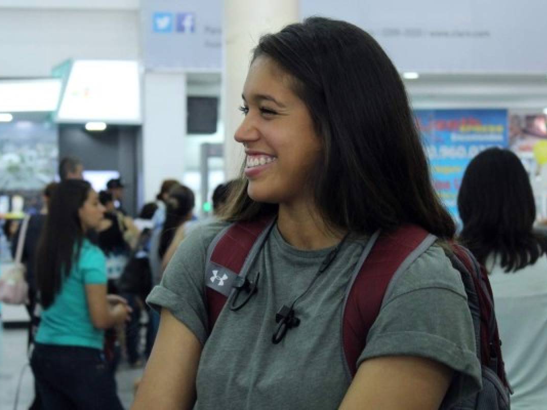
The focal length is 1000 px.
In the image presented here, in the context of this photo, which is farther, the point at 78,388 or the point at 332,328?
the point at 78,388

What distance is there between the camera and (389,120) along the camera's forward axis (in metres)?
1.60

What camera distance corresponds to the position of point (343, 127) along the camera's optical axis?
157 cm

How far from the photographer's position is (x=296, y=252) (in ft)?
5.33

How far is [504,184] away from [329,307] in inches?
71.8

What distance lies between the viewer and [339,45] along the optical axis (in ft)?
5.25

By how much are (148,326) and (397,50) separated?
5.32m

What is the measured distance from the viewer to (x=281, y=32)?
1660 mm

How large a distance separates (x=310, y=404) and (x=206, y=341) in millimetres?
223

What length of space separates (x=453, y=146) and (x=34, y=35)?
5.40 metres

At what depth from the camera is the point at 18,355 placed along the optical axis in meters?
10.1

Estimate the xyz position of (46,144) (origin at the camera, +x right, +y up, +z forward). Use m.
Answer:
(-2.96, 0.79, 13.00)

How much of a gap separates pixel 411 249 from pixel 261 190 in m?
0.26

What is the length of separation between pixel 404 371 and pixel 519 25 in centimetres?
1058

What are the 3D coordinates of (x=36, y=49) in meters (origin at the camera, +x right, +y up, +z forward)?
(-2.88, 1.89, 12.11)

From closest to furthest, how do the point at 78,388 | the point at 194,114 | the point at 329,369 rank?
the point at 329,369 → the point at 78,388 → the point at 194,114

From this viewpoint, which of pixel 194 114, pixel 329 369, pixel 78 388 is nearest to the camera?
pixel 329 369

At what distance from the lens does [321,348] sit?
1493mm

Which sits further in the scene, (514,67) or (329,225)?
(514,67)

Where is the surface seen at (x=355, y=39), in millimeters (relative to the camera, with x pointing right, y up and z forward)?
(132, 268, 1614)

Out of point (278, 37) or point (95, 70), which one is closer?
point (278, 37)

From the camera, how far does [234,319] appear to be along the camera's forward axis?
159 cm

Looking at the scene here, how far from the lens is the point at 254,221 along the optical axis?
1.73 meters
